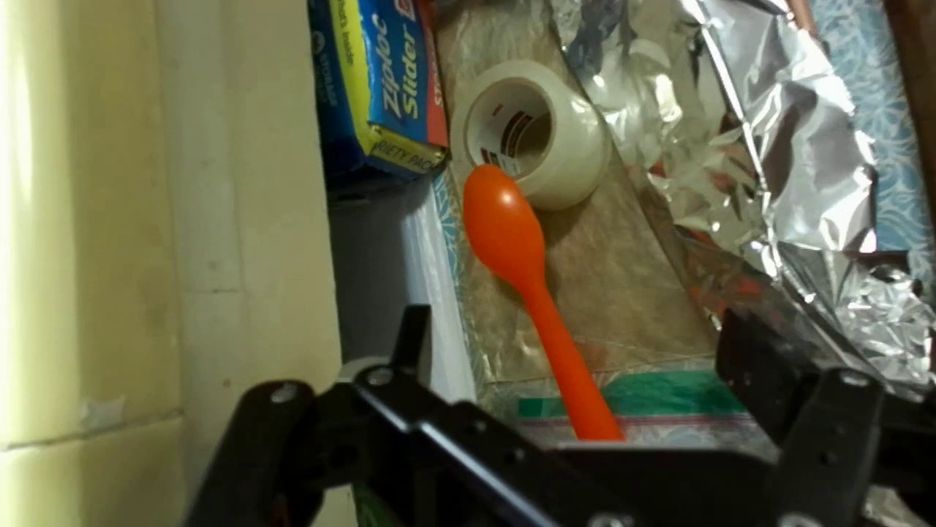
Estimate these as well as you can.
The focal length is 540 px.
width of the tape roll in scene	0.05 m.
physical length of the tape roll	0.07 m.
